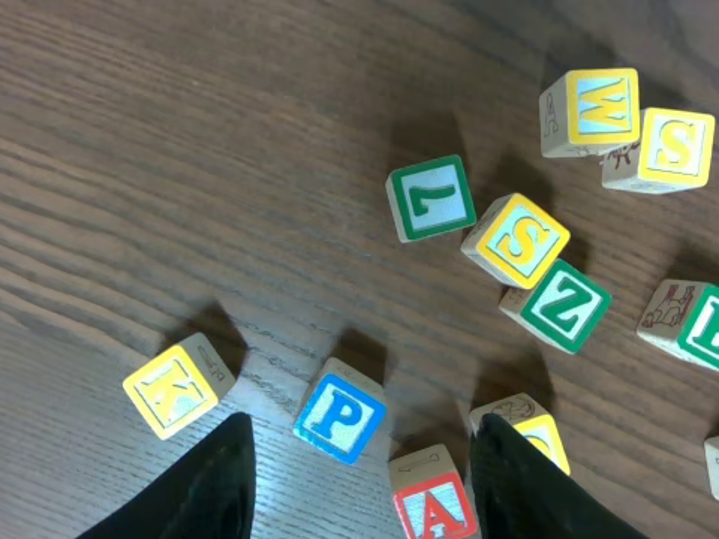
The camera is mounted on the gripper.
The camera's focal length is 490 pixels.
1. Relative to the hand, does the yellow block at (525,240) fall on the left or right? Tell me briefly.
Confirmed: right.
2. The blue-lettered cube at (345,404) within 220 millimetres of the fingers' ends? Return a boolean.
true
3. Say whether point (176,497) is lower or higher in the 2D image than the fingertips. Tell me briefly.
Point (176,497) is lower in the 2D image.
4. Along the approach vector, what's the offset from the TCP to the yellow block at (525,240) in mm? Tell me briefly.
115 millimetres forward.
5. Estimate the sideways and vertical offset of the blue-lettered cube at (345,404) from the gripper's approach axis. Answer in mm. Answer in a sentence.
The gripper should go 6 millimetres left and 66 millimetres down.
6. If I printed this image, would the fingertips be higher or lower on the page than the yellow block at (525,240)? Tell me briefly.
The fingertips are lower in the image.
